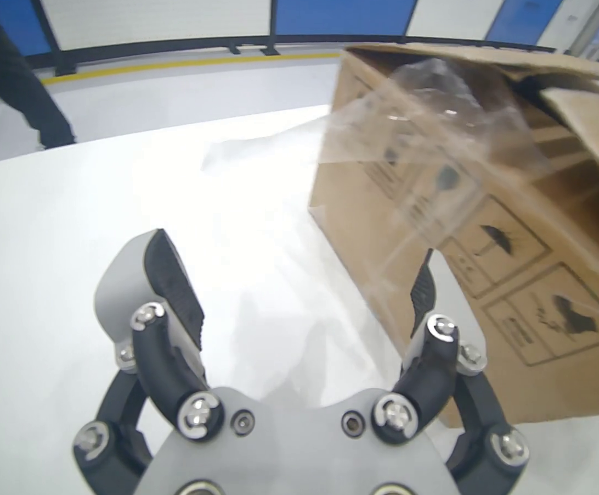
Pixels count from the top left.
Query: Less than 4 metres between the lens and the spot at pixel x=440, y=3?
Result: Yes.
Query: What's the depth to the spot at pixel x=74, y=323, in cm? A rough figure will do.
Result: 20 centimetres.
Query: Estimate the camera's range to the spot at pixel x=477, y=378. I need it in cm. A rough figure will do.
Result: 8 centimetres.
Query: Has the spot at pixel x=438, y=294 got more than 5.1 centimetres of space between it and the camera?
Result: Yes.
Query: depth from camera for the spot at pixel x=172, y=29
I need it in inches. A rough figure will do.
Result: 65 inches.
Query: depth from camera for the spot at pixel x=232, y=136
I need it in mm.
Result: 351 millimetres.
